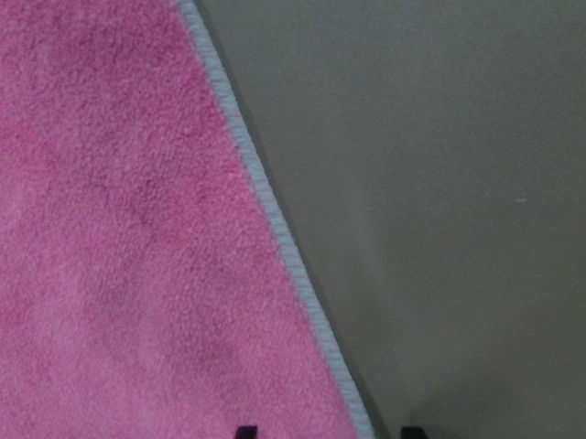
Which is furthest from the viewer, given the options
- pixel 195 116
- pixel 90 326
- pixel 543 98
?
pixel 90 326

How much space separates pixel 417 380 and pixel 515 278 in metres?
0.049

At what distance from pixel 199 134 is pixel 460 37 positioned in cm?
9.2

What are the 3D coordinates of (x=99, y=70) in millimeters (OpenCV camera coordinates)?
(-73, -55, 158)

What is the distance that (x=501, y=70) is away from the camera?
13.0 cm

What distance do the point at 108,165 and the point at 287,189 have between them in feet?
0.233

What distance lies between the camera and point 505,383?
0.465 ft

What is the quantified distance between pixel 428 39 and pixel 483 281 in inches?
3.16

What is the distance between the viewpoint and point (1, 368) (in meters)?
0.186

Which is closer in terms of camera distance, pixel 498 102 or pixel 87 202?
pixel 498 102

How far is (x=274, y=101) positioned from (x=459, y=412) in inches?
4.96

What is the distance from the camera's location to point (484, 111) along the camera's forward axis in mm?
133

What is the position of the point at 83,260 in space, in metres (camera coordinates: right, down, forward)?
(-0.084, 0.017, 0.169)

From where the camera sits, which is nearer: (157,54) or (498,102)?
(498,102)

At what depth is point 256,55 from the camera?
14.6 centimetres

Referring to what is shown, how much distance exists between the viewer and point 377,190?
0.143 meters

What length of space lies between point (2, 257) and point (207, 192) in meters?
0.099

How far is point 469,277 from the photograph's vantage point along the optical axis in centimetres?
14.0

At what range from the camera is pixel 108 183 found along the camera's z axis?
0.535ft

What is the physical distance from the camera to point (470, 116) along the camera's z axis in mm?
134

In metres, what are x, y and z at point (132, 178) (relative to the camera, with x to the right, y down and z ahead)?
(-0.061, -0.015, 0.160)

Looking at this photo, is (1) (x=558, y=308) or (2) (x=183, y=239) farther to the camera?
(2) (x=183, y=239)

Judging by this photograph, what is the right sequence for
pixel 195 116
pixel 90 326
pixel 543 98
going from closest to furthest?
pixel 543 98 < pixel 195 116 < pixel 90 326
